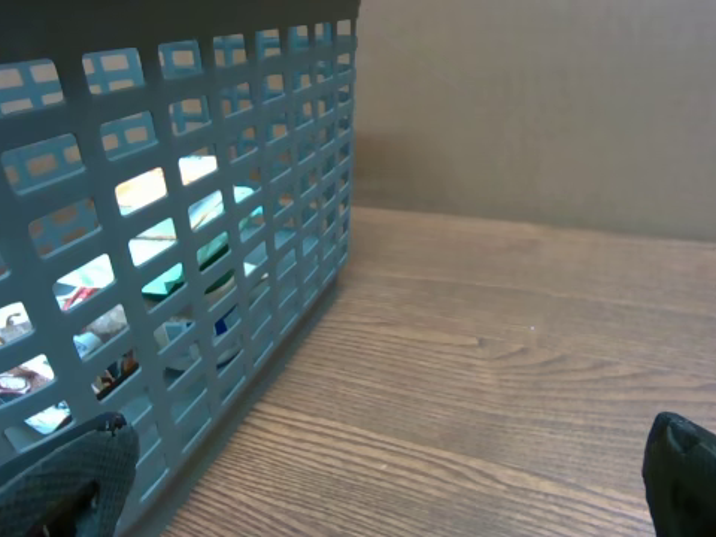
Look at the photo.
Q1. So is the basket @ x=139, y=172 left of the fingers, or right of them?
A1. left

Q2. How far forward is the basket, measured from the fingertips along where the gripper points? [millimetres]
A2. 127

Q3. In the wrist camera's image, what's the vertical gap between the basket and the gripper's pointing direction? [millimetres]
A3. up: 21

